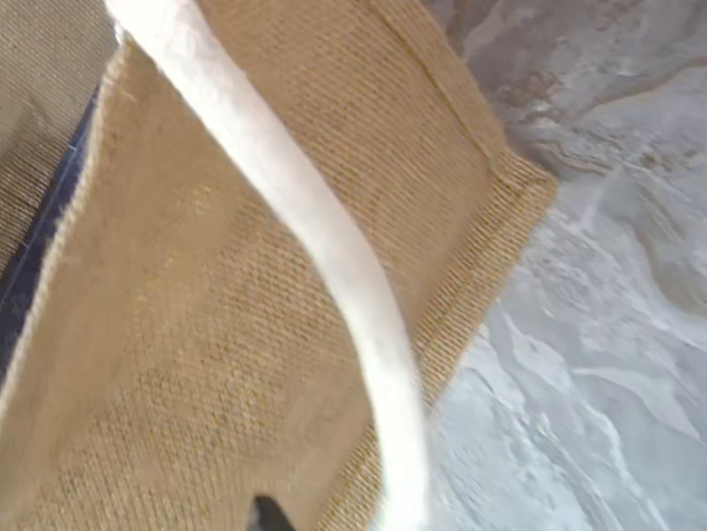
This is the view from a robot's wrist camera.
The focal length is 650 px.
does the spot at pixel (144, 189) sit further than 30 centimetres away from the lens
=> no
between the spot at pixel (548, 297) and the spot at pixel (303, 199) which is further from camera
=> Farther: the spot at pixel (548, 297)
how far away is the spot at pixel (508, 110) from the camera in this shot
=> The spot at pixel (508, 110) sits about 33.4 centimetres away.
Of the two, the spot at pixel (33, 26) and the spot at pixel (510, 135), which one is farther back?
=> The farther one is the spot at pixel (510, 135).
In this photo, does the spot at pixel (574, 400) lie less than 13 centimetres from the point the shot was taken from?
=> no
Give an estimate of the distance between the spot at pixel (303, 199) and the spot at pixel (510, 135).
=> Approximately 21.1 centimetres.
